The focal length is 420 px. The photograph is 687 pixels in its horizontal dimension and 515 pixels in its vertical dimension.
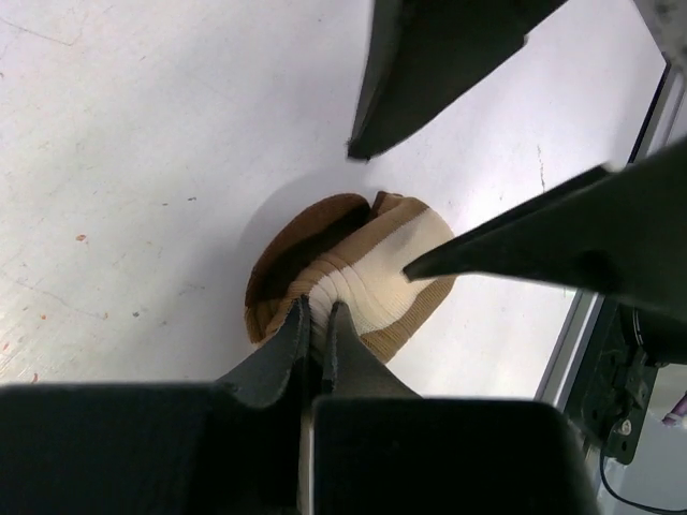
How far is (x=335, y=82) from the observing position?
0.647 feet

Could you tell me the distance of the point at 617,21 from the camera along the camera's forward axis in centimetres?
34.3

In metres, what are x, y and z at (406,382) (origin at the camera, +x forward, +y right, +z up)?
(0.203, 0.031, -0.059)

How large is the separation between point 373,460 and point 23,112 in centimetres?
16.2

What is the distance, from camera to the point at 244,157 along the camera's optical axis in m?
0.172

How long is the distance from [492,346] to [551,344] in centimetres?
5.5

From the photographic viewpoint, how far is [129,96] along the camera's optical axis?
15.2cm

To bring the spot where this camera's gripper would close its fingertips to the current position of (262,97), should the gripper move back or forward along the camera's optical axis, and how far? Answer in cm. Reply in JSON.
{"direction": "forward", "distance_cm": 2.9}

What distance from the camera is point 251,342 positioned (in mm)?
160

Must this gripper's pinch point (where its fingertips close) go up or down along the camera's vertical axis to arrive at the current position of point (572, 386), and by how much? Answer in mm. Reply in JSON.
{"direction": "down", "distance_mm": 63}

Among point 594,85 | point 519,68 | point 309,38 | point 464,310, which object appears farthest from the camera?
point 594,85

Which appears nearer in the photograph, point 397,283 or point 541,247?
point 541,247

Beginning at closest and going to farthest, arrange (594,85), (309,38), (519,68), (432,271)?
(432,271) → (309,38) → (519,68) → (594,85)

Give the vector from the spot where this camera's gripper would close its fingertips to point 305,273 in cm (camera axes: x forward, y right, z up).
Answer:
(0.0, -0.7, 1.3)

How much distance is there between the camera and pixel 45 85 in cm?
13.9

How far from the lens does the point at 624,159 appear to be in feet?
1.083

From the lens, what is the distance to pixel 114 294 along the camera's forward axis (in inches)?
5.68

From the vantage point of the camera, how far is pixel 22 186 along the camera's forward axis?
0.439ft

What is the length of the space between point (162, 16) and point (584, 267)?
0.172 meters

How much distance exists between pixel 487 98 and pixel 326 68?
11.0 centimetres

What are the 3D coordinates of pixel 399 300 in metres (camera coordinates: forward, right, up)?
(0.152, 0.021, -0.015)

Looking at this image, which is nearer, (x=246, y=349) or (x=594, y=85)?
(x=246, y=349)

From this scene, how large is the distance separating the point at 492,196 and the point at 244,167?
0.148 m

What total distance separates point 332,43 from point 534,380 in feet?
0.721

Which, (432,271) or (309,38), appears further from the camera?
(309,38)

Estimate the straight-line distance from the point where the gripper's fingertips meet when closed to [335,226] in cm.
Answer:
3.5

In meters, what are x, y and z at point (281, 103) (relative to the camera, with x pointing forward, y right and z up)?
(0.182, -0.026, 0.068)
